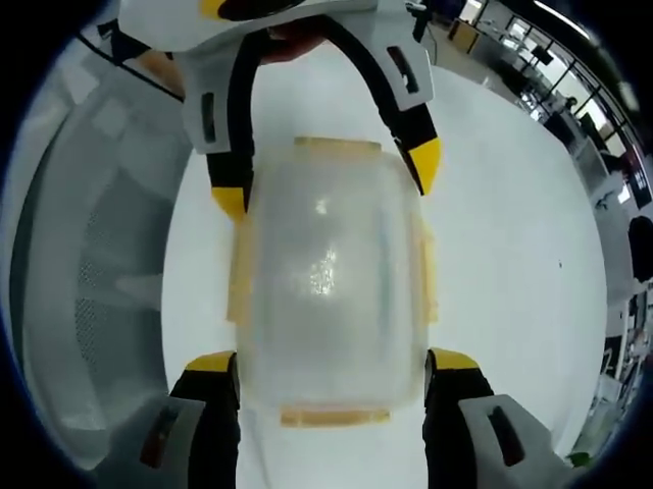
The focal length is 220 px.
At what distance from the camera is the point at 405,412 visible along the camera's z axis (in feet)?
0.50

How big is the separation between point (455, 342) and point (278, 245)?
0.632 ft

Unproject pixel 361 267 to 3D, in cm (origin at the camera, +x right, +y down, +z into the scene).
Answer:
(2.5, 1.3, 16.8)

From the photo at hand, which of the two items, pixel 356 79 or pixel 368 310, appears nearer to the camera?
pixel 368 310

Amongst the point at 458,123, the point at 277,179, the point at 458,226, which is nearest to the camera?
the point at 277,179

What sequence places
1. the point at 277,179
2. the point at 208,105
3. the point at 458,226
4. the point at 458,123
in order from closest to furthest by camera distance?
1. the point at 208,105
2. the point at 277,179
3. the point at 458,226
4. the point at 458,123

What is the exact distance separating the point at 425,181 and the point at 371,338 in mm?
118

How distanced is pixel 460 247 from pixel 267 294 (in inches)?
7.76

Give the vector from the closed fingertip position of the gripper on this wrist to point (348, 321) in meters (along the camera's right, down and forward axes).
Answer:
(0.003, -0.002, 0.027)

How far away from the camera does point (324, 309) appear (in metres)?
0.16

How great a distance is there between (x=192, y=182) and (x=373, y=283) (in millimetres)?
215

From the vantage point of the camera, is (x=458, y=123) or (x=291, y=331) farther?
(x=458, y=123)

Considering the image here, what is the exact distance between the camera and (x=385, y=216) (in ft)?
0.59

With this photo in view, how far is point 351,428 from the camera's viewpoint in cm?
14.6

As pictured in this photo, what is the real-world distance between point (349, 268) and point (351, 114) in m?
0.20

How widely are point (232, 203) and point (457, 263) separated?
21.2 centimetres

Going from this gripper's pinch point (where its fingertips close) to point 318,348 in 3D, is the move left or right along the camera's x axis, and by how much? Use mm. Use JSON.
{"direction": "left", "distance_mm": 19}

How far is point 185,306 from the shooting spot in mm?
164

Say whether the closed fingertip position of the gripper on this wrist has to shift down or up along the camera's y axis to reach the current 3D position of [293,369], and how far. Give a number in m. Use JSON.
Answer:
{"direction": "down", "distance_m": 0.034}

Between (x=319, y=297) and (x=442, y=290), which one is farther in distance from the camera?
(x=442, y=290)

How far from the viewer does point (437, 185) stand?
0.22 m

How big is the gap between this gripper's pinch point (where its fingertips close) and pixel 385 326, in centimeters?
4.2

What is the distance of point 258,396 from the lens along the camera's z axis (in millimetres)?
136

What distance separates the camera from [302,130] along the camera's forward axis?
22.6 cm

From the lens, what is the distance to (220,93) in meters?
0.07

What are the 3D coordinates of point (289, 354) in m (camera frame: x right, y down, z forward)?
(-0.030, 0.077, 0.146)

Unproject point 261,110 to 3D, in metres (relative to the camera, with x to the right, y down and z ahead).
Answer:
(-0.090, -0.186, 0.233)
